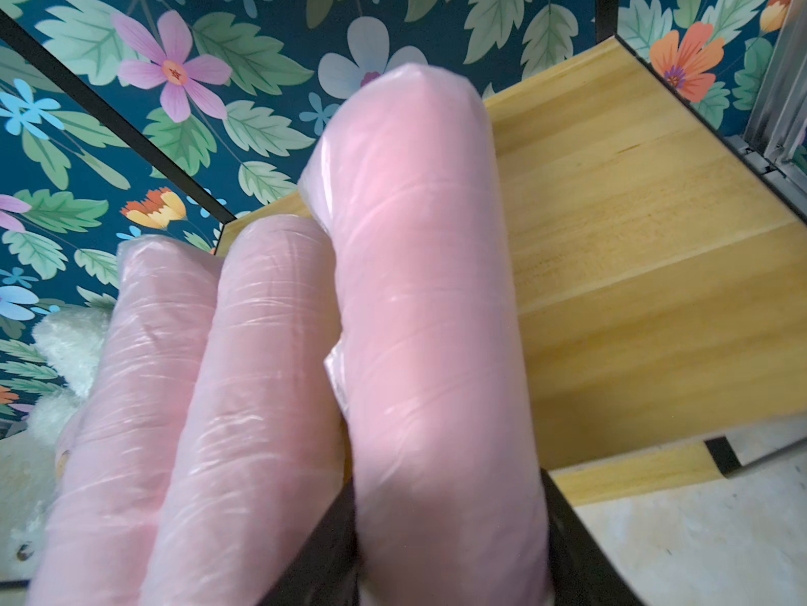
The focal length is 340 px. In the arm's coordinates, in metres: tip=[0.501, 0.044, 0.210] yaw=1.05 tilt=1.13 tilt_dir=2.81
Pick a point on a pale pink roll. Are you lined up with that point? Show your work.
Pale pink roll: pixel (102, 521)
Spot straight below the gripper: (458, 489)
Offset right in the image ≈ -0.109 m
Offset up in the image ≈ -0.006 m
Image right, in the arm's axes = (cos(yaw), sin(yaw)) = (cos(1.05), sin(1.05)) = (0.498, 0.867)
Image up, in the arm's axes = (-sin(yaw), cos(yaw)) = (-0.867, 0.498)
Move = offset right * image right + offset up * image up = -0.109 * (0.498, 0.867) + (-0.006) * (-0.867, 0.498) = (-0.049, -0.097) m
New position = tip + move = (0.501, 0.044) + (-0.049, -0.097) = (0.452, -0.053) m
Length of the move = sqrt((-0.049)^2 + (-0.097)^2) = 0.109 m
Lined up (within 0.02 m)? 0.109 >= 0.02, so no
